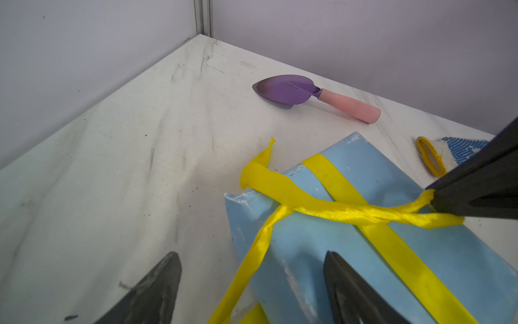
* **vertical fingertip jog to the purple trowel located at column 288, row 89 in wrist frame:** 50 mm up
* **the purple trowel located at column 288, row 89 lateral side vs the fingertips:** right
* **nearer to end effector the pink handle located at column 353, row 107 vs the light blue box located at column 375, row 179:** the light blue box
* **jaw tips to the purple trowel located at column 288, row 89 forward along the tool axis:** 248 mm
